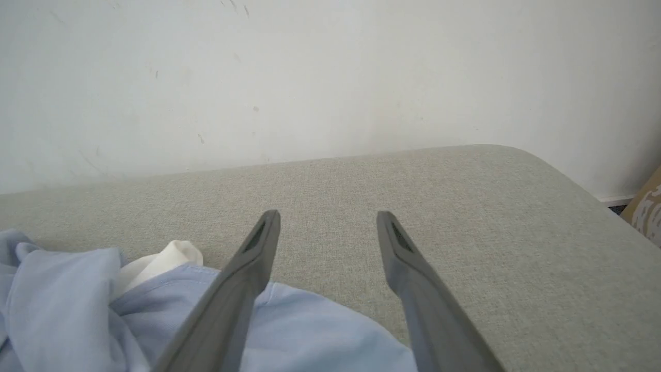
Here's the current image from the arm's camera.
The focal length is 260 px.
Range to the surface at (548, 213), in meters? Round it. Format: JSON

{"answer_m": 0.26}

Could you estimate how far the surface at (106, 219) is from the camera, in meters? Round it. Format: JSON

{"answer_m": 0.30}

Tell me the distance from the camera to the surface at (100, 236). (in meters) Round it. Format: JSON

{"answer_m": 0.27}

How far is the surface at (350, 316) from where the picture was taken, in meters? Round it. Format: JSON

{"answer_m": 0.17}

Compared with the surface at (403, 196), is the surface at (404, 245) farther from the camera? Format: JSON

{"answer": false}

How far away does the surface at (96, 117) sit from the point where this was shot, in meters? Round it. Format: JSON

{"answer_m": 0.47}

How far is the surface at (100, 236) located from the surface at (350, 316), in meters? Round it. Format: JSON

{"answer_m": 0.28}

